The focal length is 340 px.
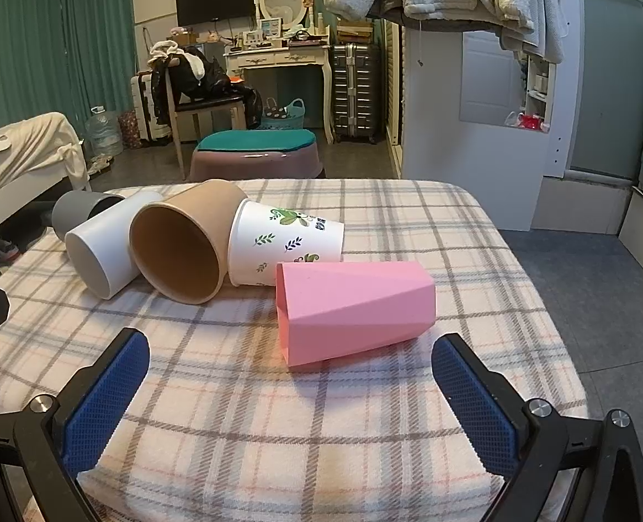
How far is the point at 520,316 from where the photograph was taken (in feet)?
0.776

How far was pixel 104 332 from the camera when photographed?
23.3 centimetres

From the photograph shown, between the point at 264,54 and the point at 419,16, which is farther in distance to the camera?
the point at 264,54

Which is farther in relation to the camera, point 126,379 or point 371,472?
point 371,472

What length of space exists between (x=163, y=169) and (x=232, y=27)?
1.348 m

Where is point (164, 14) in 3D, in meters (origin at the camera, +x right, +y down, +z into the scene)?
(-1.345, -2.167, 2.173)

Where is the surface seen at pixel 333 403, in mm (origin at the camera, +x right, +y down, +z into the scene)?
(8, 85, 191)

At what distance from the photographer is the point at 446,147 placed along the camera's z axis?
44.75 inches

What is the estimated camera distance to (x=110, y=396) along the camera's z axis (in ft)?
0.247

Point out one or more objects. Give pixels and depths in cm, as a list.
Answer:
- pink faceted plastic cup [356, 311]: 18.9 cm

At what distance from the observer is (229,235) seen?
243 mm

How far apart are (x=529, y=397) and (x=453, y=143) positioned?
1.130 metres

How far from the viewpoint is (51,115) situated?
1.194 meters

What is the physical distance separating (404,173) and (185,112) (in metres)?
1.258

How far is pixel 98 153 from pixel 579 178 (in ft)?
10.722

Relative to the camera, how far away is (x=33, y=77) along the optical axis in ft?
6.705

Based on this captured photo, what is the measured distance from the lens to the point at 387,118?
2238 mm

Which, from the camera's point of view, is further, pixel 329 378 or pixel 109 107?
pixel 109 107
